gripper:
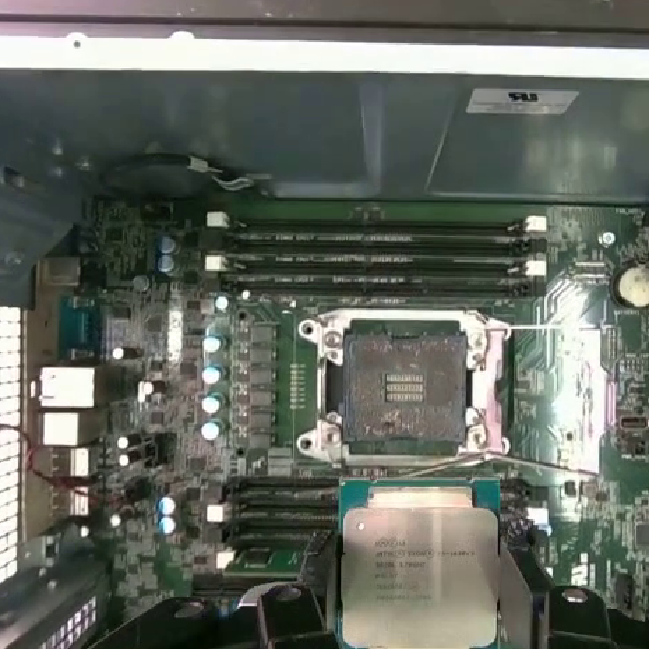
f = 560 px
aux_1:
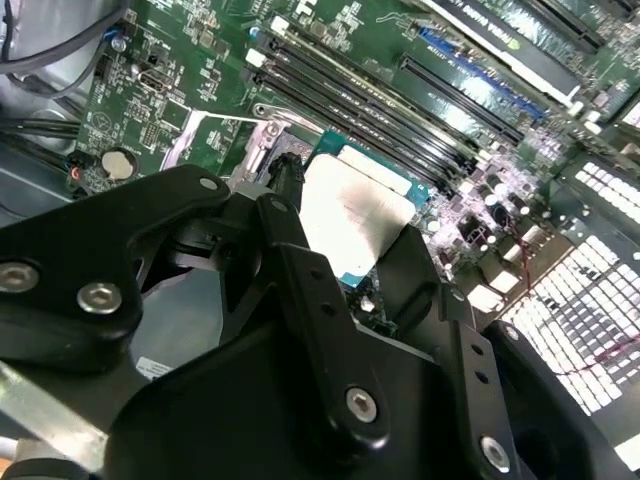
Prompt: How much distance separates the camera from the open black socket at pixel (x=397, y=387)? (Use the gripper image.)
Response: Roughly 26.8 cm.

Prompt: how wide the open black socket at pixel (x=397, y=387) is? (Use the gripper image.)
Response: Somewhere near 6.9 cm.

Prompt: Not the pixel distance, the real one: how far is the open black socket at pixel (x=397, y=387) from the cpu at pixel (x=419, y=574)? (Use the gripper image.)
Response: It's about 12.4 cm.

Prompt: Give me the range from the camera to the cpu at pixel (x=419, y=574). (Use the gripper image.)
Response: Depth: 15.0 cm.

